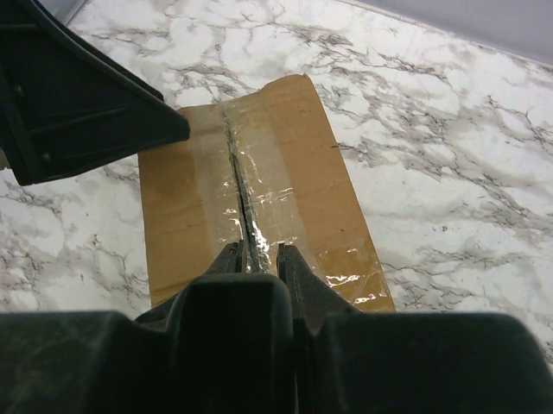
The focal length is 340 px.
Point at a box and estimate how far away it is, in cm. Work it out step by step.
Position in the image: (257, 176)
Edges: (147, 252), (352, 189)
Apparent size = sqrt((352 - 147)^2 + (252 - 189)^2) = 214 px
Actual size ≈ 14.4 cm
Depth = focal length * actual size / apparent size = 340 * 14.4 / 214 = 22.9 cm
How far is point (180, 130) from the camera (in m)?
0.195
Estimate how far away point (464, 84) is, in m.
0.474
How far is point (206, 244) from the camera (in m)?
0.219
